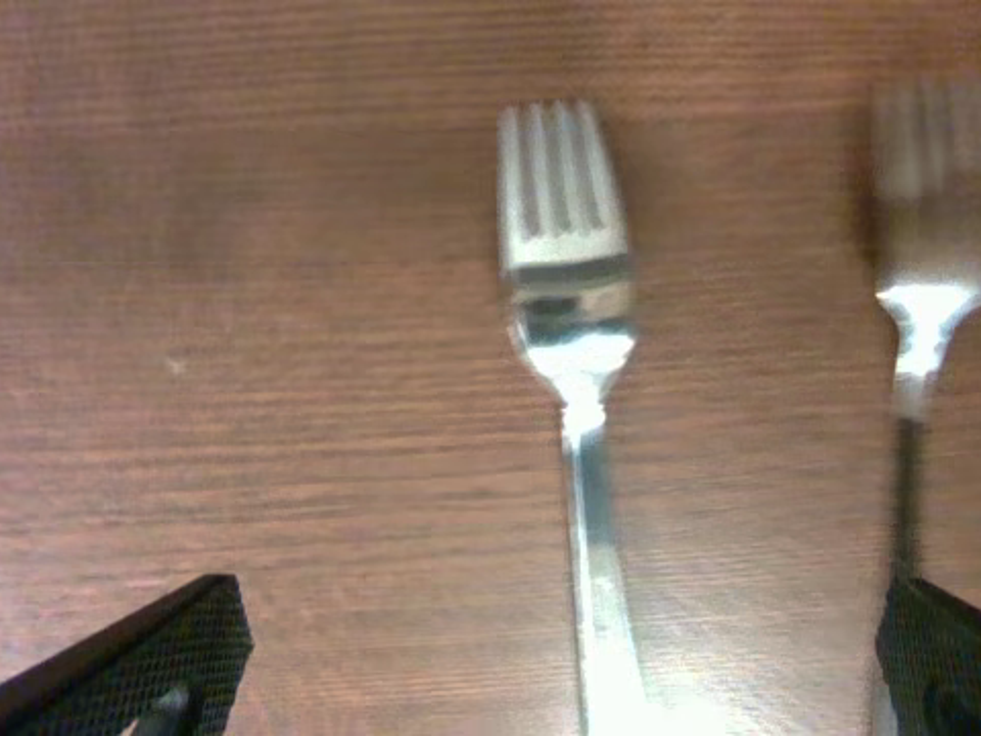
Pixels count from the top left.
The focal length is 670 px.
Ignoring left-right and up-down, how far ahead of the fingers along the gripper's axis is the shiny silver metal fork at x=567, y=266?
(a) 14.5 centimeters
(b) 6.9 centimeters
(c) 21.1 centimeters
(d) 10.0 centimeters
b
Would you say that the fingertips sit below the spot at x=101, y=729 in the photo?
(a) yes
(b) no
b
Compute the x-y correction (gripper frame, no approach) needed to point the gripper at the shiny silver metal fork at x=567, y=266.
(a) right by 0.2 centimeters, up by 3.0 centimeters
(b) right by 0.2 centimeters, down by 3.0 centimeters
a
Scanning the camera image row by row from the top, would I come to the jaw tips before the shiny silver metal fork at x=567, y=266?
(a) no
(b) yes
a
